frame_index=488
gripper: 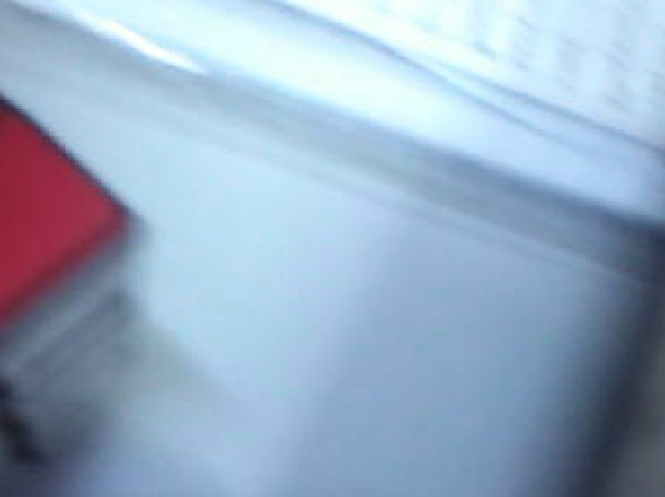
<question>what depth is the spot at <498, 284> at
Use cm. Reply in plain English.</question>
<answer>Approximately 14.7 centimeters.</answer>
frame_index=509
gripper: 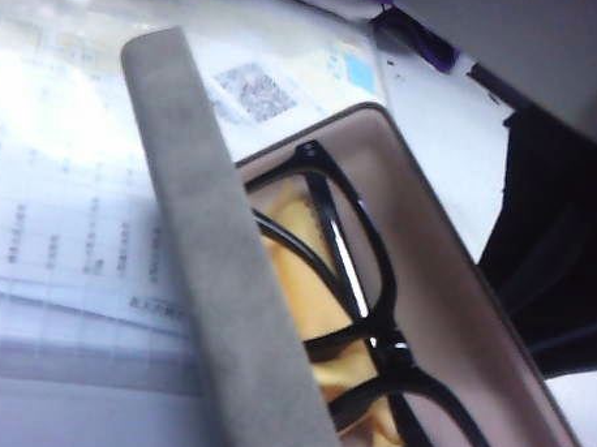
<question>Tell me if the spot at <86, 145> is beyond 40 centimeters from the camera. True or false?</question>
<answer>False</answer>
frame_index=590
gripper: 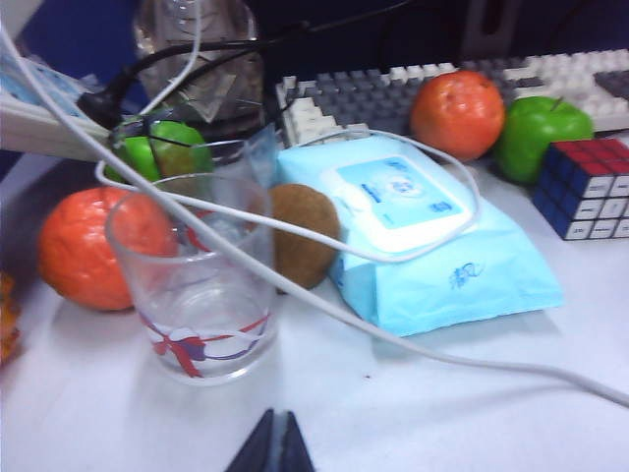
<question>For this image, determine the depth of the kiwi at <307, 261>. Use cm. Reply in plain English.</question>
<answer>27.7 centimeters, roughly.</answer>
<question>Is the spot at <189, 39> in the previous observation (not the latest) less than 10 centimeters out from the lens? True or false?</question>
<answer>False</answer>
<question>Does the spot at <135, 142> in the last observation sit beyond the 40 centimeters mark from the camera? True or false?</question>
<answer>False</answer>
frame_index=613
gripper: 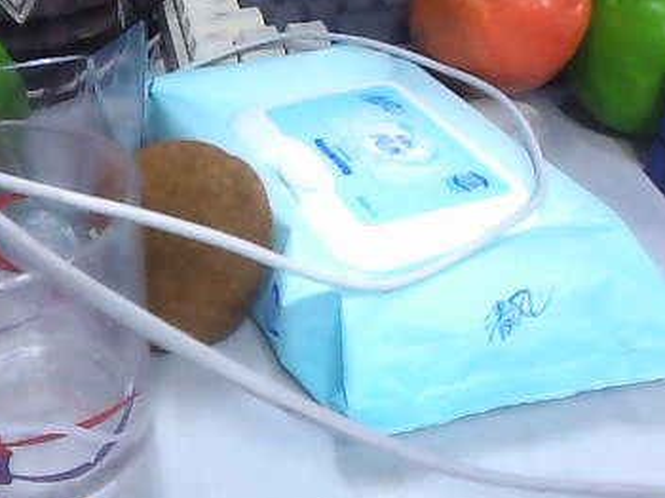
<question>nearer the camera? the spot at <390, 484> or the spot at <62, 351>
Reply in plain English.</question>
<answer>That would be the spot at <62, 351>.</answer>
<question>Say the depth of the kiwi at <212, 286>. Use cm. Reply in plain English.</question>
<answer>About 27.4 centimeters.</answer>
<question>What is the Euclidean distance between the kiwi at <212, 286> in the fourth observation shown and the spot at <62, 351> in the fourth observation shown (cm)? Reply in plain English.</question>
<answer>Best guess: 7.2 centimeters.</answer>
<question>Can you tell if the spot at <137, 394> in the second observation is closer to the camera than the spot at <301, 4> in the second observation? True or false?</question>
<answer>True</answer>
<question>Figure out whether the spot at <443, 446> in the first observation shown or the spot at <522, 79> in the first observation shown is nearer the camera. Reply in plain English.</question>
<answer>The spot at <443, 446> in the first observation shown is closer to the camera.</answer>
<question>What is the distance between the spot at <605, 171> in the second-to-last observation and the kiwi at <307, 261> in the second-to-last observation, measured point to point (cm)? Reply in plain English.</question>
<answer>I'd say 22.1 centimeters.</answer>
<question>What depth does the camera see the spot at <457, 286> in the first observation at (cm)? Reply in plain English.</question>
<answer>Maybe 14.6 centimeters.</answer>
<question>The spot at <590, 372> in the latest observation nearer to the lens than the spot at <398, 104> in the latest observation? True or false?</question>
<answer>True</answer>
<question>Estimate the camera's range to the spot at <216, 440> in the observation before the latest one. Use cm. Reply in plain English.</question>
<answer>Maybe 22.4 centimeters.</answer>
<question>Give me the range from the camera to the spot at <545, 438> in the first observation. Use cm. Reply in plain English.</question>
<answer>Its depth is about 13.9 centimeters.</answer>
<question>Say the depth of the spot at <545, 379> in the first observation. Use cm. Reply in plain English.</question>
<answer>14.3 centimeters or so.</answer>
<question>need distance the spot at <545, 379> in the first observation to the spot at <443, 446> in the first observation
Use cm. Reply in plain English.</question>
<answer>It comes to 2.3 centimeters.</answer>
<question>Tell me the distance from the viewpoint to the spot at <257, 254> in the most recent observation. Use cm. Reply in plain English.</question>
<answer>Approximately 22.4 centimeters.</answer>
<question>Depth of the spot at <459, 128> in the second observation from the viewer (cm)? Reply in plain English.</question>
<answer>33.0 centimeters or so.</answer>
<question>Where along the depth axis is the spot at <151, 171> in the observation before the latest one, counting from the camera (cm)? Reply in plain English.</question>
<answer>Estimated at 32.3 centimeters.</answer>
